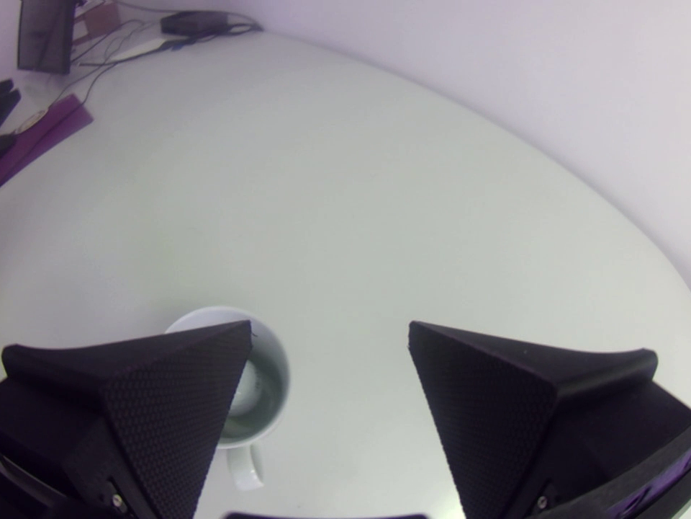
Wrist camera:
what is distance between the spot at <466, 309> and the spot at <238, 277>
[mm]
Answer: around 230 millimetres
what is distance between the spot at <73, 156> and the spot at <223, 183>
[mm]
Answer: around 309 millimetres
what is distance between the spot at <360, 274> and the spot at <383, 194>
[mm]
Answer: around 122 millimetres
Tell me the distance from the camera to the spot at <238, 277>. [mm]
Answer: around 310 millimetres
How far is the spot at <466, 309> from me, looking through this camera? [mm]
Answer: around 320 millimetres
